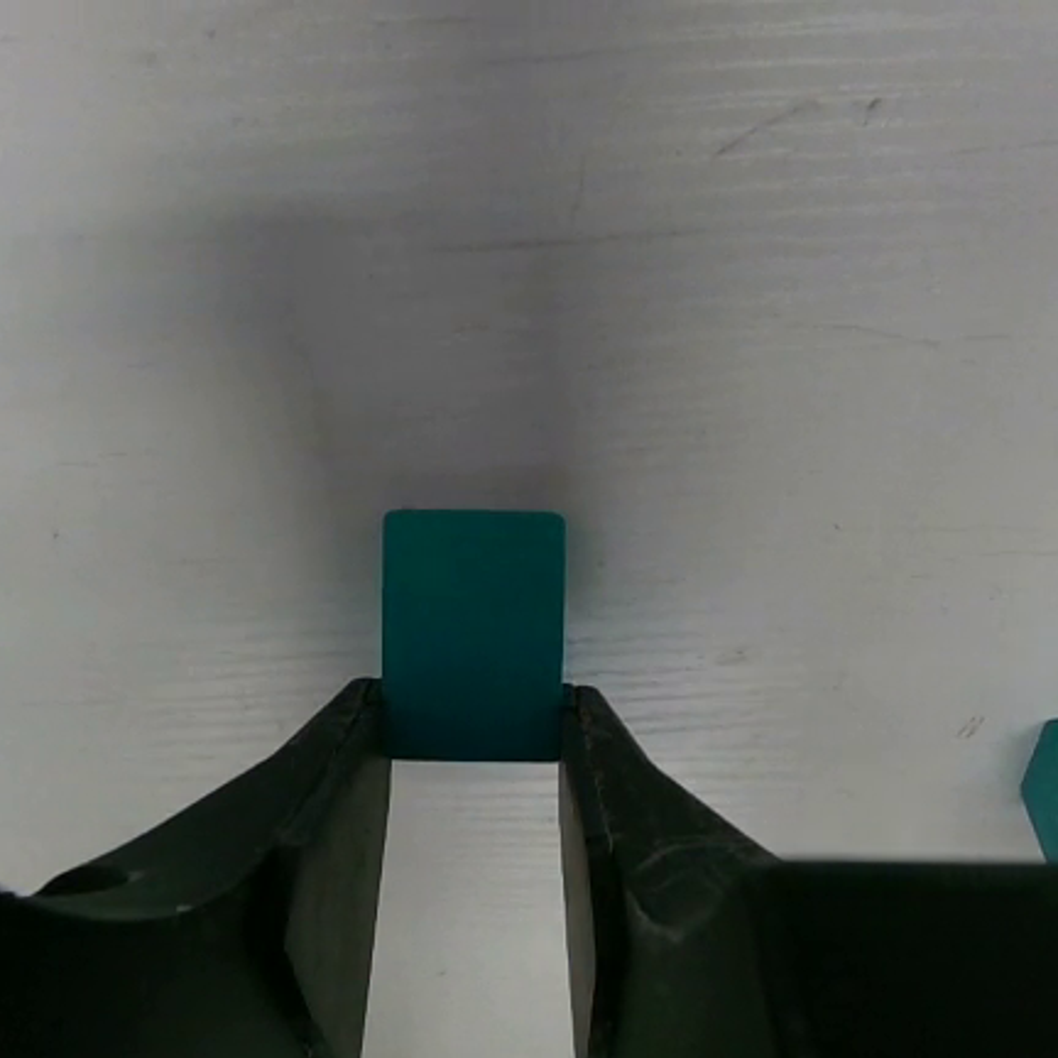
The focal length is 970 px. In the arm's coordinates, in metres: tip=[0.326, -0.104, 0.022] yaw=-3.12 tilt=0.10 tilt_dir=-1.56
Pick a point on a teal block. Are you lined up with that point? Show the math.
Teal block: pixel (471, 576)
Spot straight below the gripper: (476, 704)
Error right in the picture ≈ 0.000 m
Error up in the picture ≈ 0.029 m
Picture right, in the arm's axes = (cos(yaw), sin(yaw)) = (cos(-3.12), sin(-3.12)) = (-1.000, -0.022)
Picture up, in the arm's axes = (-sin(yaw), cos(yaw)) = (0.022, -1.000)
Move = error right · picture right + error up · picture up = 0.000 · (-1.000, -0.022) + 0.029 · (0.022, -1.000) = (0.001, -0.029) m
Target = tip + move = (0.326, -0.104) + (0.001, -0.029) = (0.327, -0.133) m
Distance to move = √(0.001² + (-0.029)²) = 0.029 m
Lined up (within 0.02 m)? 0.029 ≥ 0.02, so no
